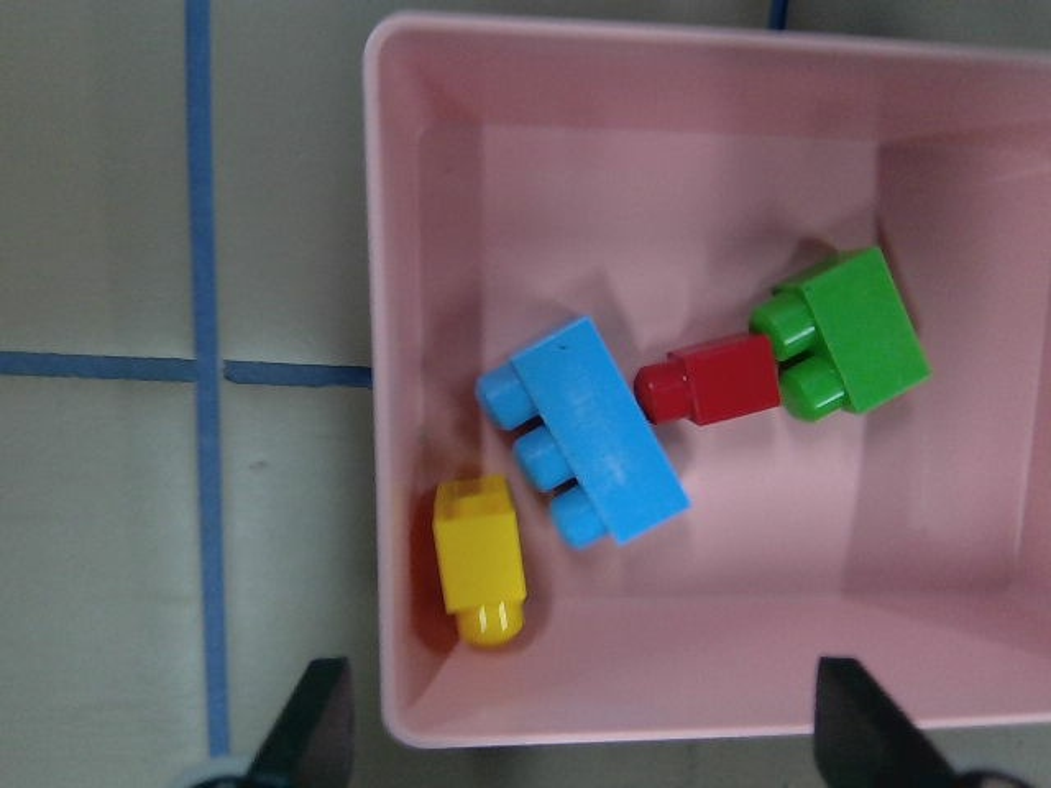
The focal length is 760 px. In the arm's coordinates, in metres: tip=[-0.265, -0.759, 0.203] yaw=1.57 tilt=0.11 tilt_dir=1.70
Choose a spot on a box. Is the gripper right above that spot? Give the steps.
Box: pixel (657, 698)
Spot straight below the gripper: (515, 480)
Error right in the picture ≈ 0.047 m
Error up in the picture ≈ -0.070 m
Picture right, in the arm's axes = (cos(yaw), sin(yaw)) = (cos(1.57), sin(1.57)) = (0.001, 1.000)
Picture up, in the arm's axes = (-sin(yaw), cos(yaw)) = (-1.000, 0.001)
Move = error right × picture right + error up × picture up = 0.047 × (0.001, 1.000) + (-0.070) × (-1.000, 0.001) = (0.070, 0.047) m
New position = tip + move = (-0.265, -0.759) + (0.070, 0.047) = (-0.195, -0.712) m
Length of the move = √(0.070² + 0.047²) = 0.084 m
Lined up (within 0.02 m)? 0.084 ≥ 0.02, so no
